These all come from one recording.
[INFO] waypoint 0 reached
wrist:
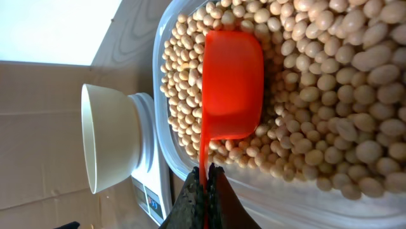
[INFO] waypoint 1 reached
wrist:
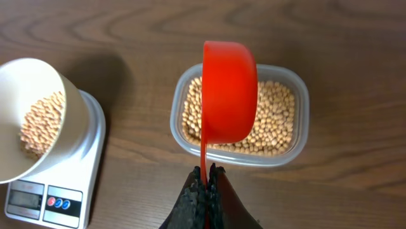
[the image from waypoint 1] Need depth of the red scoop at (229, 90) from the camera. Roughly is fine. It's 10 cm away.
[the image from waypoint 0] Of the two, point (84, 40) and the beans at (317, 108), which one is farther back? Point (84, 40), I'd say.
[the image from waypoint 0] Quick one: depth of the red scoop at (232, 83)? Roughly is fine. It's about 10 cm away.
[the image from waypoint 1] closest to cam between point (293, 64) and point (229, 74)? Point (229, 74) is closest.
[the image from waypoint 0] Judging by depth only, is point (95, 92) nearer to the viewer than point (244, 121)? nope
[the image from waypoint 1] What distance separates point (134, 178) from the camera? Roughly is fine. Point (134, 178) sits about 32 cm away.
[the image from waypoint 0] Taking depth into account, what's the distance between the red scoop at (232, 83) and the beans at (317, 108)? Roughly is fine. About 4 cm.
